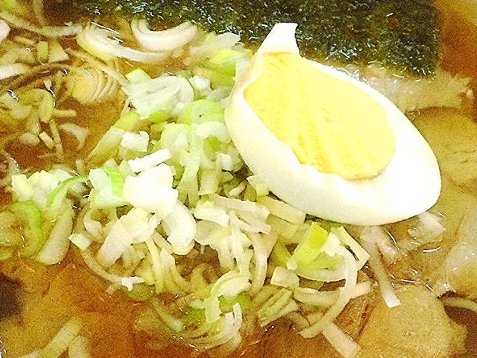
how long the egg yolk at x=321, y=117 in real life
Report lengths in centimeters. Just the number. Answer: 3.5
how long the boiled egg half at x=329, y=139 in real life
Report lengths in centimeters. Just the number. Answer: 5.2
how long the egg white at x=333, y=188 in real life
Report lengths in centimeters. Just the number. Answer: 5.2
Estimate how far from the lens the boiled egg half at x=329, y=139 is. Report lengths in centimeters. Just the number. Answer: 20.5
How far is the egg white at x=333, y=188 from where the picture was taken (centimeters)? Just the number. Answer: 20.4
